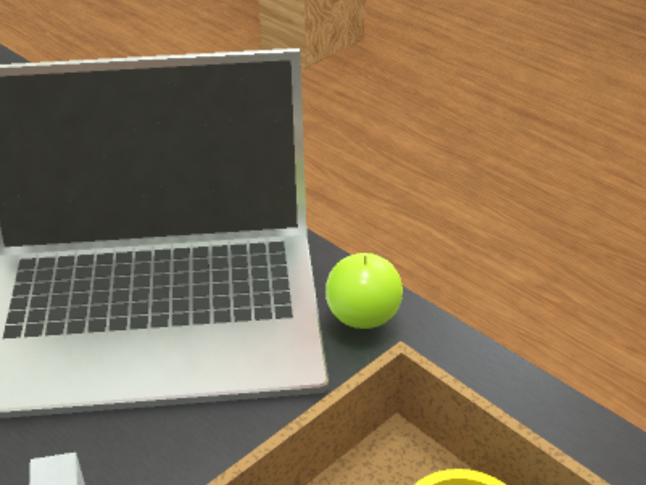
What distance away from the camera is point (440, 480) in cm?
66.5

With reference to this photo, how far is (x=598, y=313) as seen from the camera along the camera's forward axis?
1.95 metres

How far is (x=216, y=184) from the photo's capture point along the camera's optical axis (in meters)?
0.91

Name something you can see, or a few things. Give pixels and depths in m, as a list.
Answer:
- laptop (142, 234): 0.926 m

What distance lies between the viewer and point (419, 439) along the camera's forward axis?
2.475ft

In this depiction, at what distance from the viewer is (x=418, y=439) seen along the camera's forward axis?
0.75 metres

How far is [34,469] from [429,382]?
0.30 metres

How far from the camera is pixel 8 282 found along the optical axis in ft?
2.92

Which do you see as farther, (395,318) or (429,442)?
(395,318)

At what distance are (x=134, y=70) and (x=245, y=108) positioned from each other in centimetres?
10.9

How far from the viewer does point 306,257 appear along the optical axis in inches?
36.16

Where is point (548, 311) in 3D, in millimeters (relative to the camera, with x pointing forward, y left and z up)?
(1949, -472, -145)

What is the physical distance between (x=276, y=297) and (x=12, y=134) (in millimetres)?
292

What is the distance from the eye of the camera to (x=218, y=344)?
2.707 ft

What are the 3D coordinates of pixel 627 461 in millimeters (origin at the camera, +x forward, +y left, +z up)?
(741, -243, -175)

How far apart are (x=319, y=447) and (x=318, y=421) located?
0.03 meters
